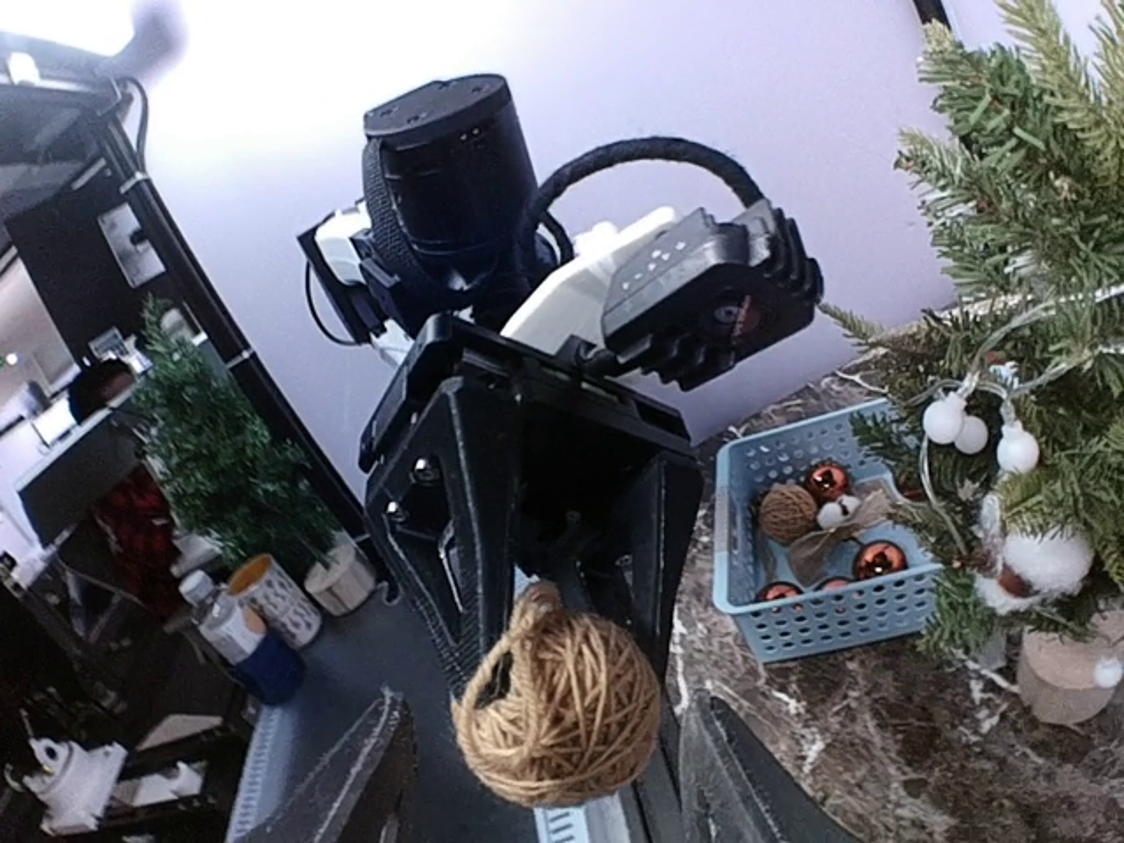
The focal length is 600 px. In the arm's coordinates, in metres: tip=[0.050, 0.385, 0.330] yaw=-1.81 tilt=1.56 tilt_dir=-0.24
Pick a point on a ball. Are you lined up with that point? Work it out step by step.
Ball: pixel (559, 703)
Spot straight below the gripper: below the picture
Gap right in the picture ≈ -0.006 m
Gap up in the picture ≈ 0.021 m
Picture right, in the arm's axes = (cos(yaw), sin(yaw)) = (cos(-1.81), sin(-1.81)) = (-0.237, -0.972)
Picture up, in the arm's axes = (-sin(yaw), cos(yaw)) = (0.972, -0.237)
Move = gap right * picture right + gap up * picture up = -0.006 * (-0.237, -0.972) + 0.021 * (0.972, -0.237) = (0.022, 0.001) m
Goal = tip + move = (0.050, 0.385) + (0.022, 0.001) = (0.072, 0.386) m
Distance to move = sqrt(0.022^2 + 0.001^2) = 0.022 m
Lined up (within 0.02 m)? 0.022 >= 0.02, so no
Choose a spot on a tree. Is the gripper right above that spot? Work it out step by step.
Tree: pixel (1037, 264)
Spot straight below the gripper: below the picture
Gap right in the picture ≈ 0.197 m
Gap up in the picture ≈ 0.119 m
Picture right, in the arm's axes = (cos(yaw), sin(yaw)) = (cos(-1.81), sin(-1.81)) = (-0.237, -0.972)
Picture up, in the arm's axes = (-sin(yaw), cos(yaw)) = (0.972, -0.237)
Move = gap right * picture right + gap up * picture up = 0.197 * (-0.237, -0.972) + 0.119 * (0.972, -0.237) = (0.069, -0.220) m
Goal = tip + move = (0.050, 0.385) + (0.069, -0.220) = (0.119, 0.165) m
Distance to move = sqrt(0.069^2 + (-0.220)^2) = 0.231 m
Lined up (within 0.02 m)? 0.231 >= 0.02, so no
